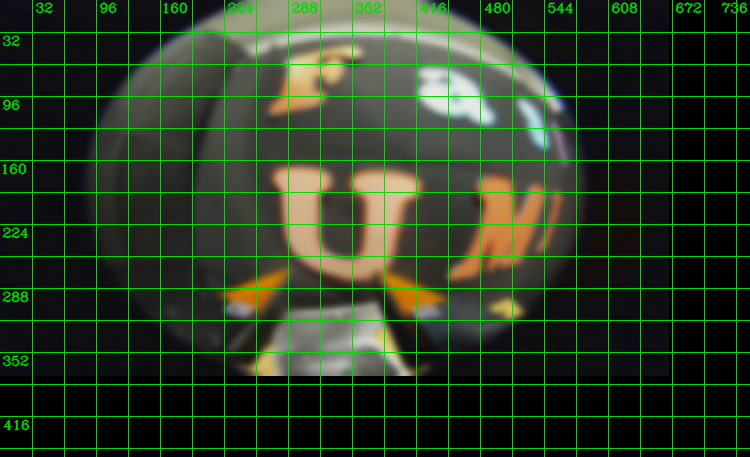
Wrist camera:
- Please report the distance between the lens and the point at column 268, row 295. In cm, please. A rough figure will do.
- As far as I can tell, the point at column 268, row 295 is 9 cm from the camera.
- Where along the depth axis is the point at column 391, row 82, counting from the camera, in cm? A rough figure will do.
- The point at column 391, row 82 is at a depth of 29 cm.
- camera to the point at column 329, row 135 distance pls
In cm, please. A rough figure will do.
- The camera depth at the point at column 329, row 135 is 31 cm.
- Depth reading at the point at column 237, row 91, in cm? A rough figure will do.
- The point at column 237, row 91 is at a depth of 34 cm.
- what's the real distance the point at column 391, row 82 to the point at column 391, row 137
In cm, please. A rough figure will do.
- The distance from the point at column 391, row 82 to the point at column 391, row 137 is 17 cm.
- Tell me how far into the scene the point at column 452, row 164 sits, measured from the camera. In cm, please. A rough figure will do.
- The range from the camera to the point at column 452, row 164 is 26 cm.
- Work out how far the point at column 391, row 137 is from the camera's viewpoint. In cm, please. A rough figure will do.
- The point at column 391, row 137 lies at roughly 29 cm from the camera.
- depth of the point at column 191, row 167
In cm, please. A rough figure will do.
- The z-distance from the camera to the point at column 191, row 167 is 34 cm.
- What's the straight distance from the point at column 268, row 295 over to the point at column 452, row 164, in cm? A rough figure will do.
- The direct distance between the point at column 268, row 295 and the point at column 452, row 164 works out to 36 cm.
